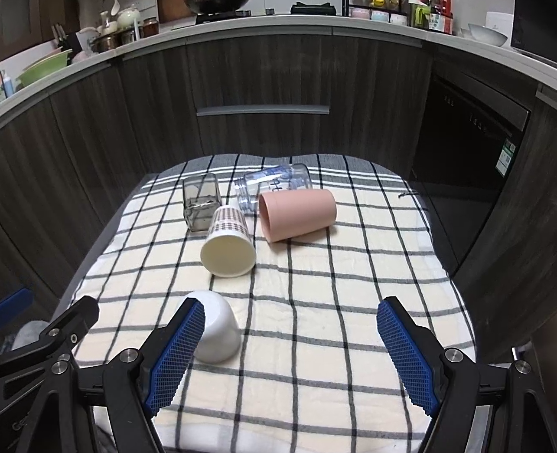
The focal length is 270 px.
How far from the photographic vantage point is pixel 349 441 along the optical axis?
193 mm

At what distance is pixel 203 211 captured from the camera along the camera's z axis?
1.323 feet

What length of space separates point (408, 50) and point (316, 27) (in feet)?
1.224

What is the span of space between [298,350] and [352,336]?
0.066 m

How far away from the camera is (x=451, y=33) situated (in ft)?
2.291

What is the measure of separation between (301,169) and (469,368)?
395 millimetres

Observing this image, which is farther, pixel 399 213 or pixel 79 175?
pixel 79 175

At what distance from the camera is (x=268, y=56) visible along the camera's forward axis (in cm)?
90.2

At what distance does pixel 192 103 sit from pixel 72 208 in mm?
693

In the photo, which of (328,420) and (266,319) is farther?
(266,319)

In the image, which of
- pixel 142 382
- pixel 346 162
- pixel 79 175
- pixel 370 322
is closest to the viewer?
pixel 142 382

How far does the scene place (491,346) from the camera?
444mm

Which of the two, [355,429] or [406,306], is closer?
[355,429]

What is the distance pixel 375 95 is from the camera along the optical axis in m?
0.949

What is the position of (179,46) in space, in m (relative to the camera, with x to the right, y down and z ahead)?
(-0.430, -0.763, 0.882)

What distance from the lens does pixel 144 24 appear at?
110.3cm

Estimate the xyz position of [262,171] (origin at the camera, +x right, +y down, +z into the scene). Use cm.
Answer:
(-2.7, -9.1, 43.2)

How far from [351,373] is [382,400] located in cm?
4.8

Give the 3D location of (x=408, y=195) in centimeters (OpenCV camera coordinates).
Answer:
(25.8, -6.2, 48.0)

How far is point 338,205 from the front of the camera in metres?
0.466

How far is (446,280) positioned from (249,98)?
1.017m

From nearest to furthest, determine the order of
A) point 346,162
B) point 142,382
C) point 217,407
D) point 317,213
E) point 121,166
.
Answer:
1. point 142,382
2. point 217,407
3. point 317,213
4. point 346,162
5. point 121,166

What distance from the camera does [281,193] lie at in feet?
1.243
